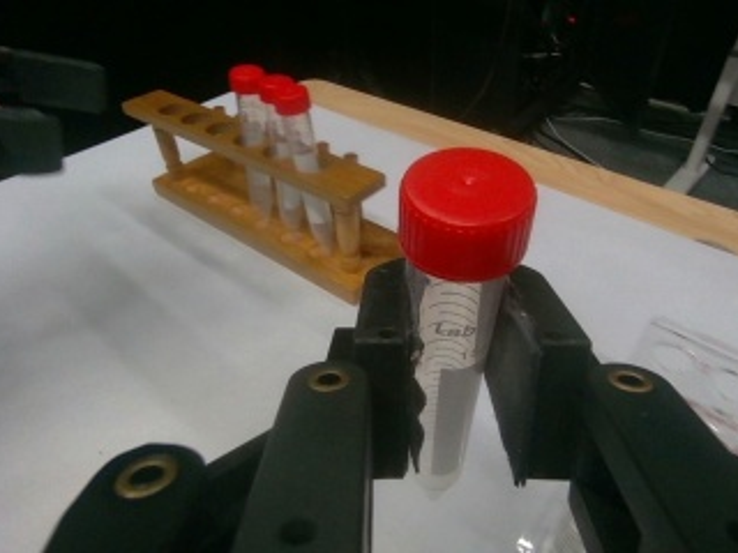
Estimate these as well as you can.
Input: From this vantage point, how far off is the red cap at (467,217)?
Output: 6.1cm
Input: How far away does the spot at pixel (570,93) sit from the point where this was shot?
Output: 197.5cm
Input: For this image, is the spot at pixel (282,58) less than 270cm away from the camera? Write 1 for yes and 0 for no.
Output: 1
